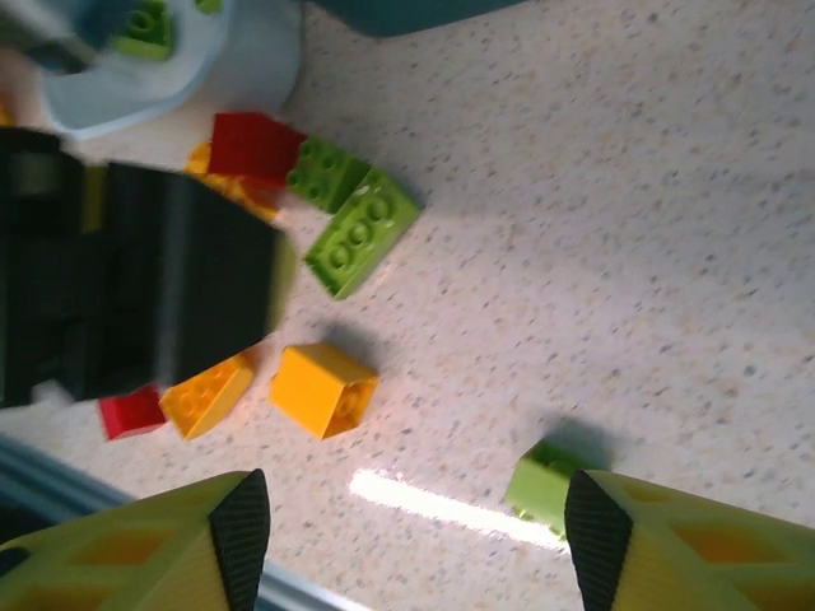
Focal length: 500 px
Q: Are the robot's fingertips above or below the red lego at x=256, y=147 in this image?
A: Below
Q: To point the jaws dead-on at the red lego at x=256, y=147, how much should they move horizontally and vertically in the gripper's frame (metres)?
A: Left: 0.078 metres / up: 0.036 metres
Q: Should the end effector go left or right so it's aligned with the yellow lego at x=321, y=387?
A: Left
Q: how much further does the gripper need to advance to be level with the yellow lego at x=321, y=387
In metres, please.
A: About 0.126 metres
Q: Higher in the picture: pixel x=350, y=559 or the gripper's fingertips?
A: The gripper's fingertips
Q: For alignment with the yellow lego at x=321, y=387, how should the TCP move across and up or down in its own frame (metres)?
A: Left: 0.043 metres / down: 0.064 metres
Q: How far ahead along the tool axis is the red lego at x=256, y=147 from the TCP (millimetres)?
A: About 187 millimetres
